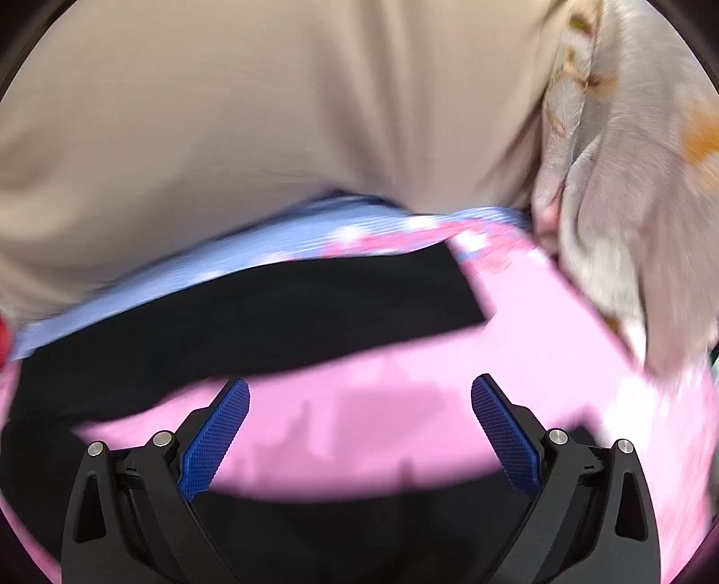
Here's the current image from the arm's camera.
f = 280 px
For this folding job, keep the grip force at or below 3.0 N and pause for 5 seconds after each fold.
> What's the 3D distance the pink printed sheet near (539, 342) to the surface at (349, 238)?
24.2 centimeters
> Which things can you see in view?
I can see black fabric, a pink sheet with a blue and patterned edge, a large beige cushion-like object, a fuzzy patterned cloth and my gripper's two fingers with blue pads.
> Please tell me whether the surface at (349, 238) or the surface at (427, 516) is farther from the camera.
The surface at (349, 238)
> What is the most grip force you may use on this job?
3.0 N
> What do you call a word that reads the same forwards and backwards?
A word that reads the same in both directions is called a palindrome.
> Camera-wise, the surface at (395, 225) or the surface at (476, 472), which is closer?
The surface at (476, 472)
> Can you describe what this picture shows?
A black piece of fabric is spread out on a pink surface, with a large beige cushion-like object behind it and a soft patterned cloth to the right.
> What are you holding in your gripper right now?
Nothing, the gripper is open.
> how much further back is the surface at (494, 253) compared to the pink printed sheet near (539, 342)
8.9 centimeters
